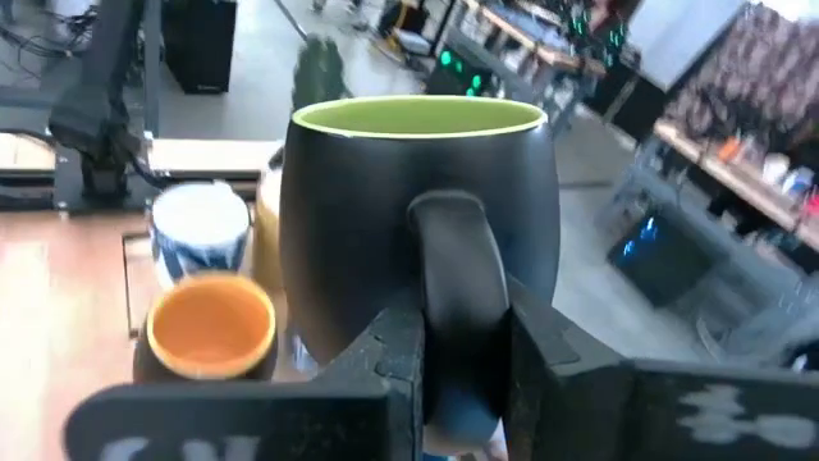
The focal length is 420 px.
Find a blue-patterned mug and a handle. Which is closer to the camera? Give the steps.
Blue-patterned mug: at (200, 213), depth ~ 37.7 cm
Handle: at (462, 264), depth ~ 8.6 cm
Comparison: 8.6 < 37.7
Closer to the camera: handle
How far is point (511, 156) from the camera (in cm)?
11.0
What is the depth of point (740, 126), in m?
2.84
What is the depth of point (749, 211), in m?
2.52
